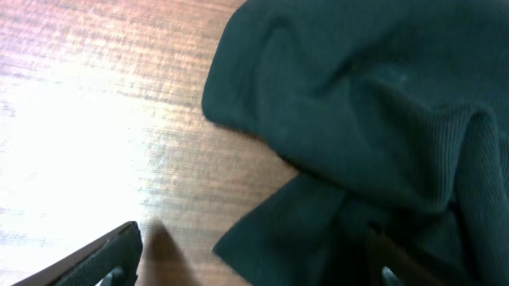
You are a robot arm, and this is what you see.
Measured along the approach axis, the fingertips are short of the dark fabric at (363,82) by 50 mm.
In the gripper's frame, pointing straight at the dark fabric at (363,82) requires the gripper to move up.
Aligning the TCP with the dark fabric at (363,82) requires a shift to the right.
